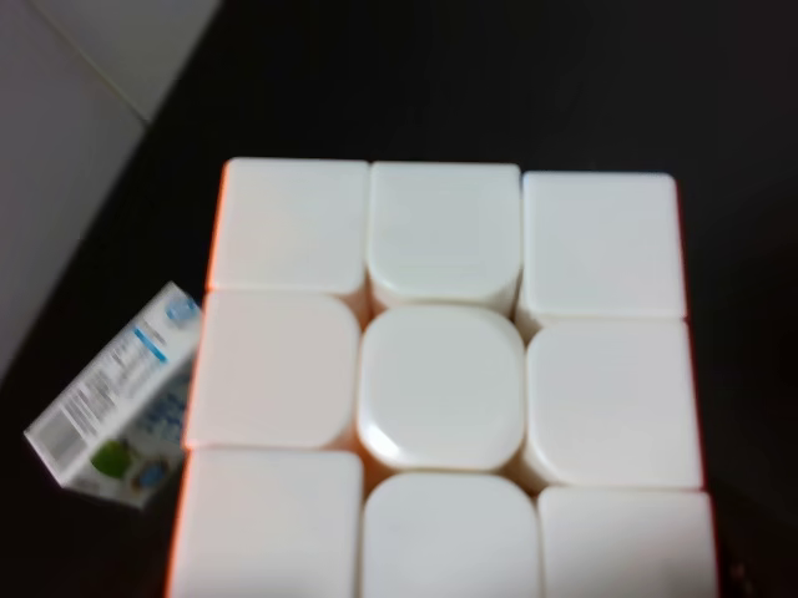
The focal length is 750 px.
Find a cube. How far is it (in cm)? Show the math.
Position in the image: (443, 388)
Edge pixels: (360, 385), (524, 389)
Size in pixels = sqrt((524 - 360)^2 + (389 - 385)^2) = 164 px
Real size ≈ 1.8 cm
Depth = focal length * real size / size in pixels = 750 * 1.8 / 164 = 8.2 cm
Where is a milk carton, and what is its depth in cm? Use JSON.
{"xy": [119, 417], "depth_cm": 36.2}
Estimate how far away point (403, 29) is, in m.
0.508
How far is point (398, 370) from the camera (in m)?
0.082
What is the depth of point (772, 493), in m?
0.325
